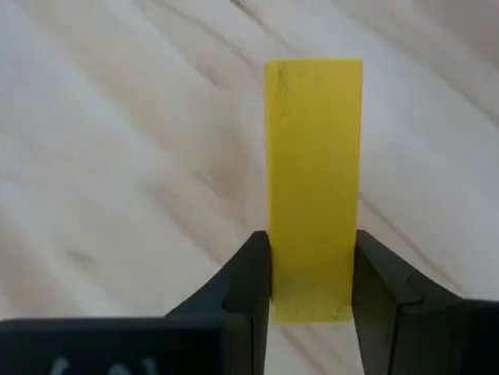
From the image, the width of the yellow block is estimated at 0.023 m.
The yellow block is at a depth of 0.085 m.
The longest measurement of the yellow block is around 0.070 m.
